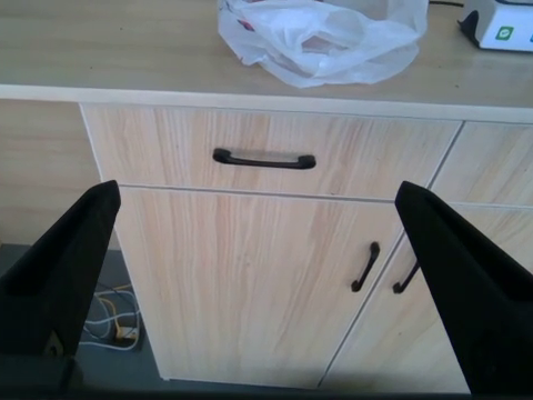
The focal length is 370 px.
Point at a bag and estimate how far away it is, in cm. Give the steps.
Position in the image: (321, 42)
Edge pixels: (228, 43), (414, 43)
Span in the image = 414 - 228 = 186 px
Real span ~ 21.1 cm
Distance from the camera = focal length * real span / span in the image = 370 * 21.1 / 186 = 42.0 cm
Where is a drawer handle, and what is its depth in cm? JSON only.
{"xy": [223, 157], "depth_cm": 45.5}
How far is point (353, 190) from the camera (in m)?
0.500
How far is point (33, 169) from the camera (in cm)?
114.1
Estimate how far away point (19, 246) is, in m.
1.433
